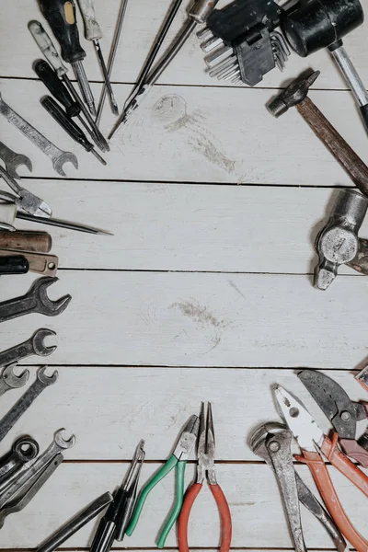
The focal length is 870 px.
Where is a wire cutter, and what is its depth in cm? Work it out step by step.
Pixel: (163, 472)
Endpoints: (130, 535), (197, 416)
Size in the image = √((197 - 130)² + (535 - 416)²) = 137 px
Actual size ≈ 16.4 cm
Distance = focal length · actual size / size in the image = 870 · 16.4 / 137 = 104.1 cm
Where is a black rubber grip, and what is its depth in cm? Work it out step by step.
Pixel: (56, 86)
Endpoints: (37, 61), (77, 114)
Size in the image = √((77 - 37)² + (114 - 61)²) = 66 px
Actual size ≈ 7.8 cm
Distance = focal length · actual size / size in the image = 870 · 7.8 / 66 = 102.8 cm
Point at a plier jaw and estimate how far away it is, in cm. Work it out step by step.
Pixel: (206, 447)
Endpoints: (208, 403), (210, 484)
Size in the image = √((210 - 208)² + (484 - 403)²) = 81 px
Actual size ≈ 9.7 cm
Distance = focal length · actual size / size in the image = 870 · 9.7 / 81 = 104.2 cm
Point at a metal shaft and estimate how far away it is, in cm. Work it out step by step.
Pixel: (86, 115)
Endpoints: (63, 74), (108, 151)
Size in the image = √((108 - 63)² + (151 - 74)²) = 89 px
Actual size ≈ 10.5 cm
Distance = focal length · actual size / size in the image = 870 · 10.5 / 89 = 102.6 cm
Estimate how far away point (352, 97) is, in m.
1.052
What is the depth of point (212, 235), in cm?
105.5
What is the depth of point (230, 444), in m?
1.060
